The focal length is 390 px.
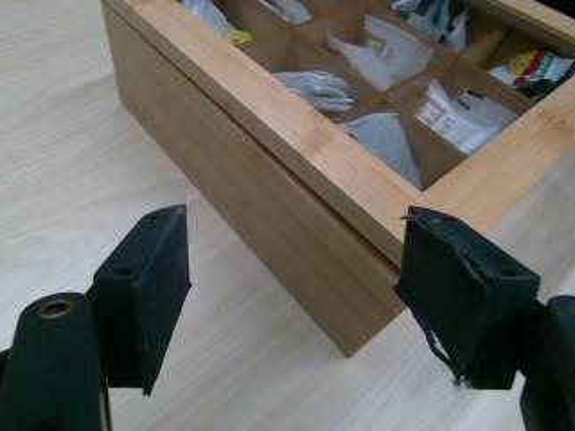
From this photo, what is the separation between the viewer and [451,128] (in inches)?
8.93

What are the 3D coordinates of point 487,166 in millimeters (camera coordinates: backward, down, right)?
(-158, -20, 79)

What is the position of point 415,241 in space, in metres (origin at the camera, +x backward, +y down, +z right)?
(-0.094, 0.006, 0.030)

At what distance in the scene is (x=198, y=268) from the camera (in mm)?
210

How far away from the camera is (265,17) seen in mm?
236

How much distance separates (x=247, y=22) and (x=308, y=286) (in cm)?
17.1

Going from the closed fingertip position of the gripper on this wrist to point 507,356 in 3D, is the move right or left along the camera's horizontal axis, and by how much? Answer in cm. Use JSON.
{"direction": "right", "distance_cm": 3.7}

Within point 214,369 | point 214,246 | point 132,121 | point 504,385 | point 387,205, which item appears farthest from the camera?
point 132,121

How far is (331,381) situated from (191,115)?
0.15 meters

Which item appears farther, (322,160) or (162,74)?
(162,74)

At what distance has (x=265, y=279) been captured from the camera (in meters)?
0.21

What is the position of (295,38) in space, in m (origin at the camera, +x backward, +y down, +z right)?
(-0.226, -0.103, 0.004)

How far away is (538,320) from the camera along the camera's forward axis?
7.1cm

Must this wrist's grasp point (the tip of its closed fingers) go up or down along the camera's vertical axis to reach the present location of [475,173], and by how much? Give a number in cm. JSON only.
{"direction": "up", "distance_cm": 2.3}

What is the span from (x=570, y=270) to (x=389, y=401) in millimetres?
156

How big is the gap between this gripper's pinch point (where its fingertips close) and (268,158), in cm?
6.1

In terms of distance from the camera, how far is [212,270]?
8.32 inches

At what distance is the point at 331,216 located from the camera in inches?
5.97

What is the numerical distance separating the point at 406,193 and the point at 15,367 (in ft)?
0.41

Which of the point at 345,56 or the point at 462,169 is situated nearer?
the point at 462,169

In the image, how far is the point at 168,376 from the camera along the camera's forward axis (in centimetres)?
17.7

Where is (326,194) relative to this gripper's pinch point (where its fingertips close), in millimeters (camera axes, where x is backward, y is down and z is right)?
(-34, -14, 11)

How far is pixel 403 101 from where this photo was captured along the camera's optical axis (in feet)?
0.73

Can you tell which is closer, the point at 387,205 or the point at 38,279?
the point at 387,205

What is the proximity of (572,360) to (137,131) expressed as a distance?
0.848ft

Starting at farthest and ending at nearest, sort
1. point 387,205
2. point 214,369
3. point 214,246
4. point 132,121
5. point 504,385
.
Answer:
point 132,121, point 214,246, point 214,369, point 387,205, point 504,385

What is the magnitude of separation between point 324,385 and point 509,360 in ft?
0.42
